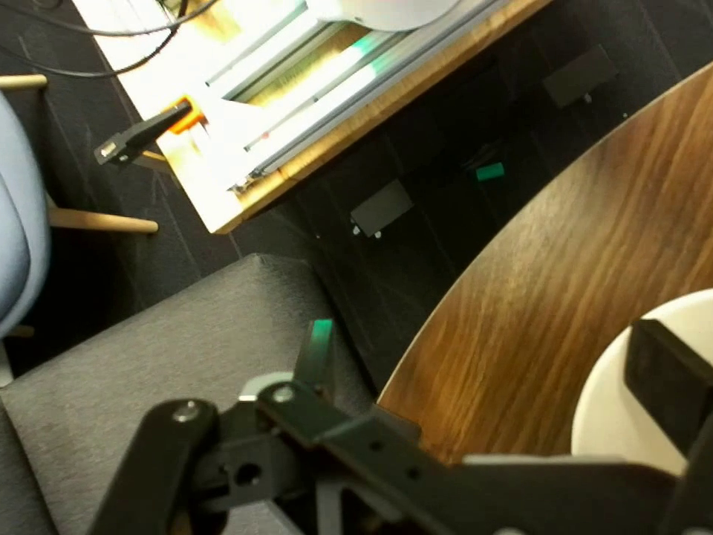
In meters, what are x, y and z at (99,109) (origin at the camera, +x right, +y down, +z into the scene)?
(-0.664, -0.409, 1.446)

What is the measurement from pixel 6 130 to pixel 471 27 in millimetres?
1039

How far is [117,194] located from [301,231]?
52.6 centimetres

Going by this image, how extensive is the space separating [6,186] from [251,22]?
876 mm

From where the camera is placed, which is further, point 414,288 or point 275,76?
point 414,288

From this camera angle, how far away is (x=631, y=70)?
3.493ft

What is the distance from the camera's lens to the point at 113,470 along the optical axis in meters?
1.068

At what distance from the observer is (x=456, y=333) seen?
0.259m

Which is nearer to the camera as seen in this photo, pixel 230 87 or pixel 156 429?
pixel 156 429

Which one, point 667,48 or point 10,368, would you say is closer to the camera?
point 667,48

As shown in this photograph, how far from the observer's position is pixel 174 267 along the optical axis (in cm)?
140.8

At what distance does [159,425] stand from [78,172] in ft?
5.126

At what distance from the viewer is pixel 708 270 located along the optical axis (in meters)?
0.227

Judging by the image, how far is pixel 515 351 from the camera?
251mm

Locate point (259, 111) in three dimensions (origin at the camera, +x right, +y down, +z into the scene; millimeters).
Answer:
(-91, -148, 521)

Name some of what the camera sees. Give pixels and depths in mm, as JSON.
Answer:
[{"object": "black-and-orange clamp", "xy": [148, 134], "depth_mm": 507}]

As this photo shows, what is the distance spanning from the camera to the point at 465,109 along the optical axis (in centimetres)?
116.1

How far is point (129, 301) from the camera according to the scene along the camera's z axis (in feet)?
4.764
